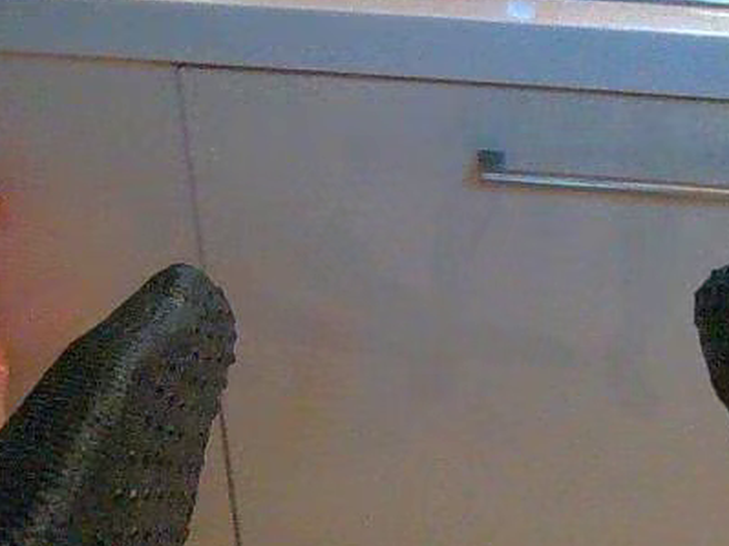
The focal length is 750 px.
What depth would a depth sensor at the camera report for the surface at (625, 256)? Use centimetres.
47.0 cm
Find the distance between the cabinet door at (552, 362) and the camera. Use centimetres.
52.8 cm
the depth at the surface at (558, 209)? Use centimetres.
45.4 cm
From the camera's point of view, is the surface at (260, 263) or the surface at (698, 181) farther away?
the surface at (260, 263)
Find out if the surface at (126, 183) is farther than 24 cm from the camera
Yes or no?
yes
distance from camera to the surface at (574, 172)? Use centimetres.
43.8 cm
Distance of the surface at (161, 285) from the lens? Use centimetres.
9.3 cm
